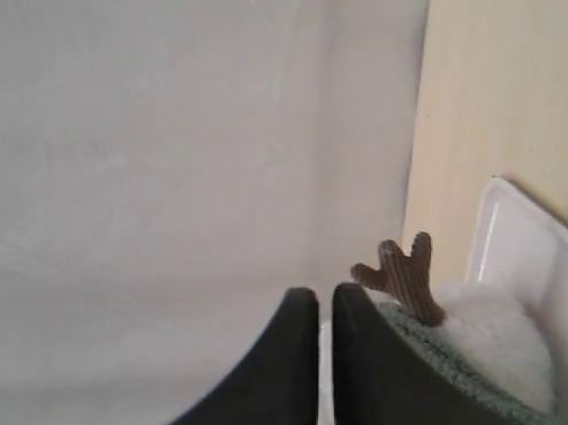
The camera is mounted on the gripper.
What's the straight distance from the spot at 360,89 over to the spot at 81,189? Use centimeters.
35.1 centimeters
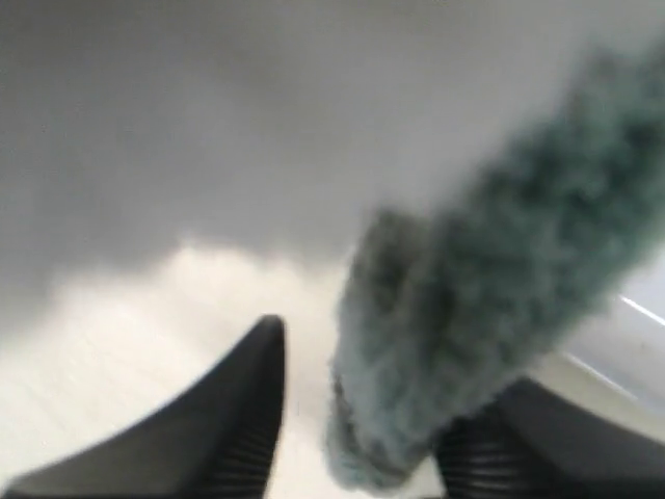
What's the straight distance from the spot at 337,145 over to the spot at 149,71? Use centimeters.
8.6 centimeters
